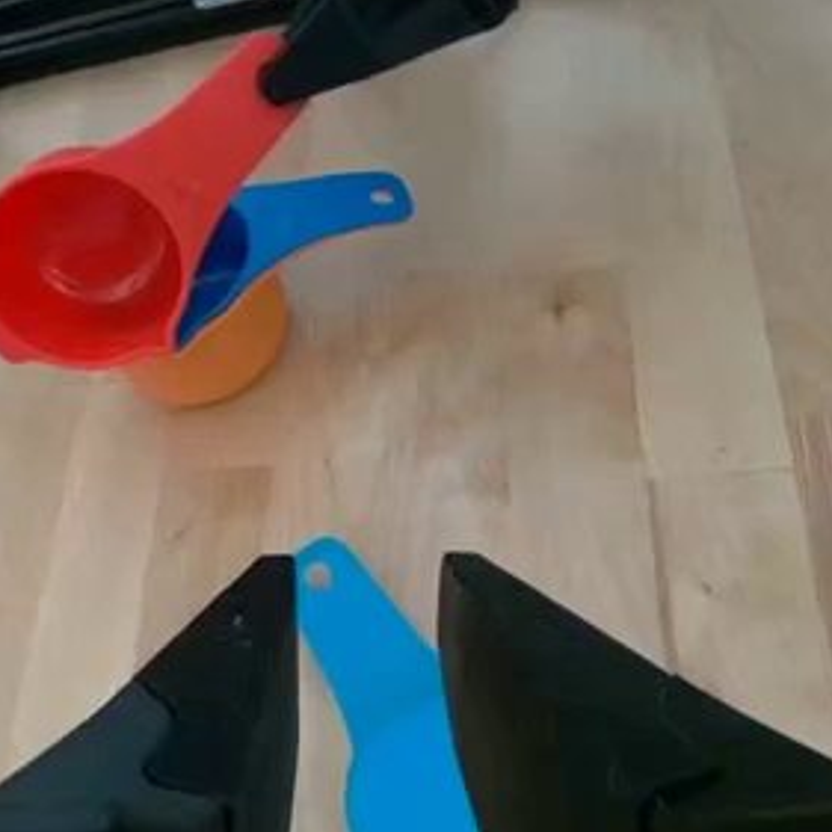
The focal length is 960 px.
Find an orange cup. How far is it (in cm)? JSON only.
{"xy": [211, 368], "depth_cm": 38.5}
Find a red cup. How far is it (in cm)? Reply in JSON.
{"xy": [93, 226], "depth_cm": 33.1}
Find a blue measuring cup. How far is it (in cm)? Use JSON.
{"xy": [285, 214], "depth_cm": 37.4}
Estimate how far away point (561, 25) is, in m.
0.46
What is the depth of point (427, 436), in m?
0.37
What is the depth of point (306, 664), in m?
0.34
